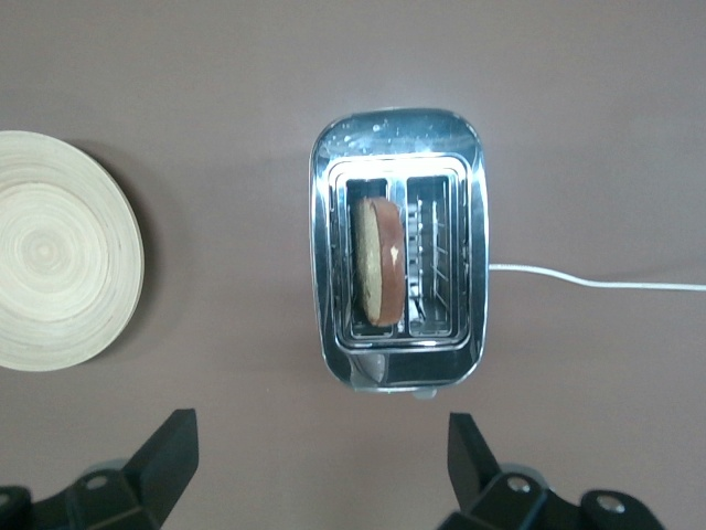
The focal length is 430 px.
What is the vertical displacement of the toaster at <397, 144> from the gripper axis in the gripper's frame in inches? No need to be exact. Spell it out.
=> Up by five inches
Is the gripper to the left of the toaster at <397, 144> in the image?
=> Yes
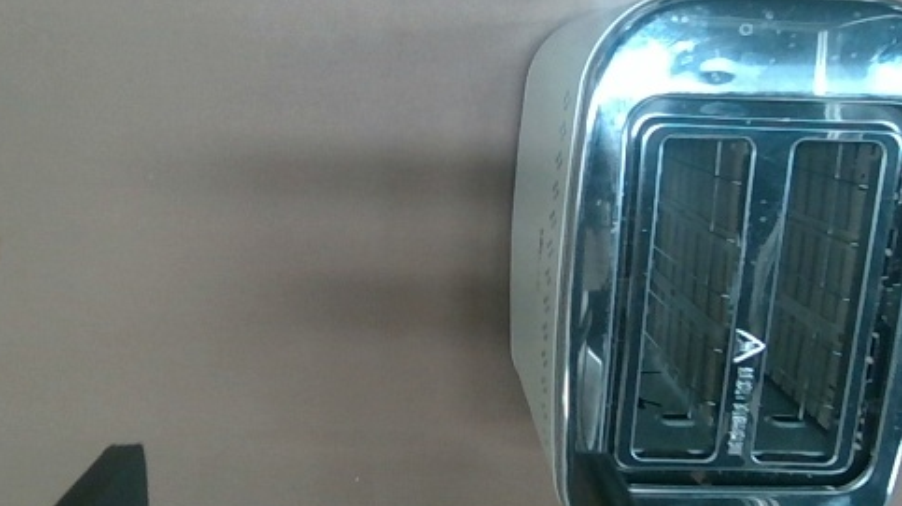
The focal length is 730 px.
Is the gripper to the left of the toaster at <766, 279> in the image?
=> Yes
